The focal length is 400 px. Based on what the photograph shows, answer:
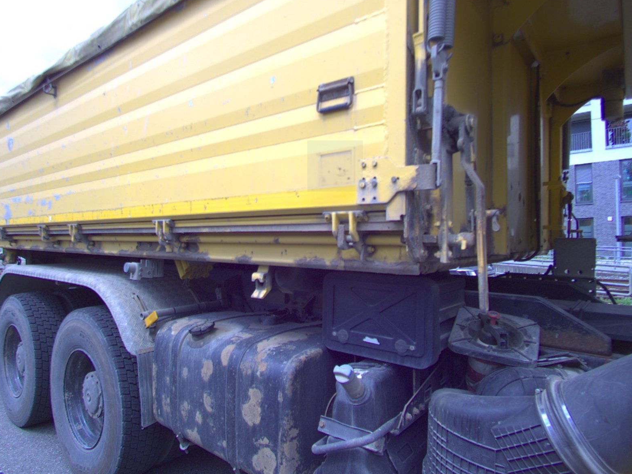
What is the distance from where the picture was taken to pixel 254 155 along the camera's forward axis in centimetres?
149

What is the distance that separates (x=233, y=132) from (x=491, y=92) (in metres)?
1.05

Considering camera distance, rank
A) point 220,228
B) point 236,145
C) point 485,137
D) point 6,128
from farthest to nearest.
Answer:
1. point 6,128
2. point 236,145
3. point 220,228
4. point 485,137

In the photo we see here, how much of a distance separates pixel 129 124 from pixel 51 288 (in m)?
3.04

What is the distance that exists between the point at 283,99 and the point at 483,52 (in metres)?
0.64

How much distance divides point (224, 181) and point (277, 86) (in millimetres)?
588

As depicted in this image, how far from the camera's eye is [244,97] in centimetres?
148

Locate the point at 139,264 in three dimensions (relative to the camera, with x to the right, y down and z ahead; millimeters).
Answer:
(-1251, 190, 2772)

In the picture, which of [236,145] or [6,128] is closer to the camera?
[236,145]

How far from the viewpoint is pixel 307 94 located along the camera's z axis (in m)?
1.38

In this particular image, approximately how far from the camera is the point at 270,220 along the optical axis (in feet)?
4.69

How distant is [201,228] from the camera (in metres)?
1.56

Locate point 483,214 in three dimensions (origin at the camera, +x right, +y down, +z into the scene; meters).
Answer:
(0.42, -0.06, 1.07)

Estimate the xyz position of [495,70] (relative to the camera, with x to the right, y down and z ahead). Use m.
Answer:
(0.55, -0.50, 1.29)

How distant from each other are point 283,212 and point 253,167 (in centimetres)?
20

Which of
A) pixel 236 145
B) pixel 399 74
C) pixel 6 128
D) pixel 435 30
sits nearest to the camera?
pixel 435 30

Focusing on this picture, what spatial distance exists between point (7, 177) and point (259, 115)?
2746mm

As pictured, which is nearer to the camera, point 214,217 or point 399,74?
point 399,74

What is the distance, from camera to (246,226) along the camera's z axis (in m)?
1.49

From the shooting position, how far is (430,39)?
1069 millimetres

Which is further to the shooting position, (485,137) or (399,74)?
(485,137)

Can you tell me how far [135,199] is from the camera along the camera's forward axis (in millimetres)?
1880

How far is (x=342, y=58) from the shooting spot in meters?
1.09
